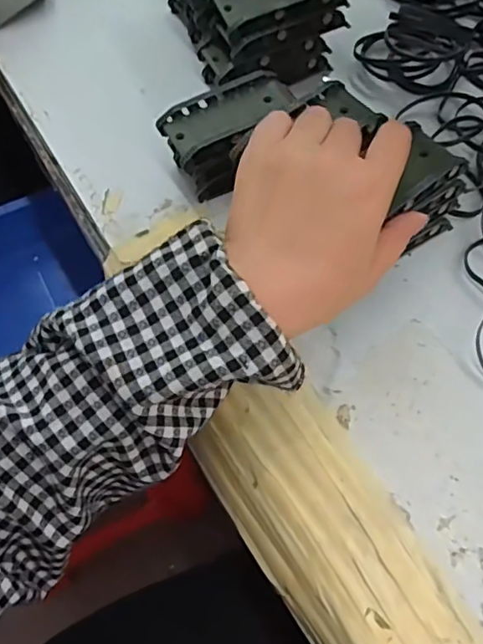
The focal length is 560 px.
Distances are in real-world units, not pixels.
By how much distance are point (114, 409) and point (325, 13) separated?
338 millimetres

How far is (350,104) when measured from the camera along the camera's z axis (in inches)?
14.31

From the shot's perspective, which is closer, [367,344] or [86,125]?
[367,344]

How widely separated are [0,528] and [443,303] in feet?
0.95

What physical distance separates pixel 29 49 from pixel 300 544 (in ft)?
1.50

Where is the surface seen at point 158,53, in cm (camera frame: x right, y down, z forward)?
(-6.9, -22.4, 48.3)

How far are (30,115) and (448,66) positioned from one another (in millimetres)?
335

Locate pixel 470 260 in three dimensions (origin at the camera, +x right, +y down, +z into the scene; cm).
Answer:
(15.4, -4.0, 37.8)

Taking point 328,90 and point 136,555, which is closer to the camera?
point 328,90

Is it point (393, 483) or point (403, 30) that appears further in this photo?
point (403, 30)

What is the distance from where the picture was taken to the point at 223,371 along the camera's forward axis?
22.9 cm

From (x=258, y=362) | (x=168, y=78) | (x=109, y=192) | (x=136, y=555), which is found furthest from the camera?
(x=136, y=555)

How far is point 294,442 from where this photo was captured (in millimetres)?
311

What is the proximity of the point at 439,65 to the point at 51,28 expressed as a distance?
0.33m

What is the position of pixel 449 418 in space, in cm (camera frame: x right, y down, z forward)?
(12.2, 5.7, 32.5)

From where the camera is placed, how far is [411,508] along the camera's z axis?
0.30m

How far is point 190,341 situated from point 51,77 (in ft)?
1.12

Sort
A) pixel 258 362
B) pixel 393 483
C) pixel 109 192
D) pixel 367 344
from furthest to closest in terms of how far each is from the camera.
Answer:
pixel 109 192 → pixel 367 344 → pixel 393 483 → pixel 258 362

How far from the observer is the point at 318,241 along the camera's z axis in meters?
0.26

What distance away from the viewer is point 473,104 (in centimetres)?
44.1

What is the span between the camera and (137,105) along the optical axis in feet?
1.50

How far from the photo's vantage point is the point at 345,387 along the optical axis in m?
0.34

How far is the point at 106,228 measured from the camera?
0.40m
